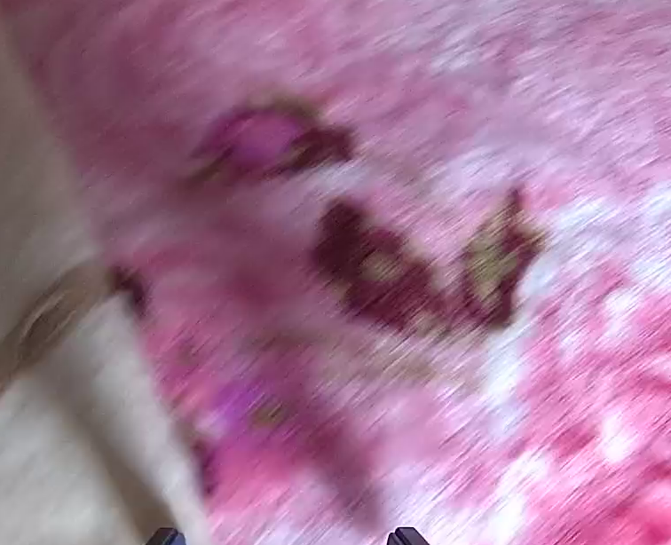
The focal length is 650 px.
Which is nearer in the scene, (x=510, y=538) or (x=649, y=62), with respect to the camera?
(x=510, y=538)

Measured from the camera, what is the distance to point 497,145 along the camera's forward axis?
7.30 inches

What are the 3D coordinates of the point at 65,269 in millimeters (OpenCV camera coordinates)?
(-77, -3, 181)

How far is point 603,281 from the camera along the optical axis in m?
0.17

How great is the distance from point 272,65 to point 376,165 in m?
0.05

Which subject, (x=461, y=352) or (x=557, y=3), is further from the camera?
(x=557, y=3)

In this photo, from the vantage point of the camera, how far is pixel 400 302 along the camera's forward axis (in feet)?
0.56

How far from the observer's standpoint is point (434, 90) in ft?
0.63

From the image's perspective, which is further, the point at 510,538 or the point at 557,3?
the point at 557,3

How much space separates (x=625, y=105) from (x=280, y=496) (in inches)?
6.02

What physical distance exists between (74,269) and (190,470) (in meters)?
0.07

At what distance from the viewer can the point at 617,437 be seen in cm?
15.7

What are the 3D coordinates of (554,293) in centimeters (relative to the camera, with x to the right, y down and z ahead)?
(5.7, 0.4, 17.0)

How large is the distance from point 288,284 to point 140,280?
1.61 inches

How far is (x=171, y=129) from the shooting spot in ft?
0.63

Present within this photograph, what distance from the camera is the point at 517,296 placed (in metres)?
0.17

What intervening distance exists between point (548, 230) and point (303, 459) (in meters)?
0.09

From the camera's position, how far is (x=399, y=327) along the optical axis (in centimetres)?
16.8

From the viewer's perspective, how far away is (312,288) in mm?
173

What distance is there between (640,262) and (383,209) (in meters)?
0.07

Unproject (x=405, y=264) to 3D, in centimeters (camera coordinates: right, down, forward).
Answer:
(1.8, -0.2, 17.4)
